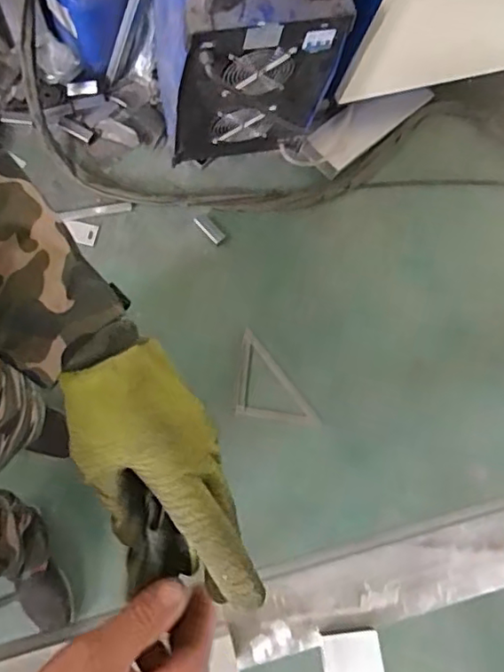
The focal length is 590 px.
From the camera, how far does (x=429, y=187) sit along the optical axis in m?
1.549

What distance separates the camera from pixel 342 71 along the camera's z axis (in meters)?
1.330

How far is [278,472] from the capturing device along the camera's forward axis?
53.18 inches

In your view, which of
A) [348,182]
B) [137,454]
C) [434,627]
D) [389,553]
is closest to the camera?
[137,454]

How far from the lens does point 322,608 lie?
0.939m

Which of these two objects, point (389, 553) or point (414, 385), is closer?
point (389, 553)

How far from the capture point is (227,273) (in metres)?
1.436

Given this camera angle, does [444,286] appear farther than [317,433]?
Yes

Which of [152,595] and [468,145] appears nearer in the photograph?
[152,595]

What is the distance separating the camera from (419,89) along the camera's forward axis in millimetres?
1495

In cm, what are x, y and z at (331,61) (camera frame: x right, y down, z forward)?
(14.7, -52.6, 110.2)

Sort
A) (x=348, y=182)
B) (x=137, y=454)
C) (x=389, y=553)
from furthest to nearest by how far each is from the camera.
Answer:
1. (x=348, y=182)
2. (x=389, y=553)
3. (x=137, y=454)

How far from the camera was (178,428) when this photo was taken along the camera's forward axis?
35.9cm

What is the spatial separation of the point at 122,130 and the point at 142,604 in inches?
49.71

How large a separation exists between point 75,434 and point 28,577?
1.015 meters

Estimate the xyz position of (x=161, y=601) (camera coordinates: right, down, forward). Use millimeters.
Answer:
(-57, 153, 363)

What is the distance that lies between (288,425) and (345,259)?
422mm

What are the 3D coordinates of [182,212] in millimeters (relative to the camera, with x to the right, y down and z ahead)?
(-176, -306, 1411)

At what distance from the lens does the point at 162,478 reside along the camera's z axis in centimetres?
34.3

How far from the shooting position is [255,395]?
1394 mm

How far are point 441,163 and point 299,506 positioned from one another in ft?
3.007

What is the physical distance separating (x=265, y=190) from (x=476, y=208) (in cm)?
53.6

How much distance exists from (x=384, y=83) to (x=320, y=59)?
1.108 feet
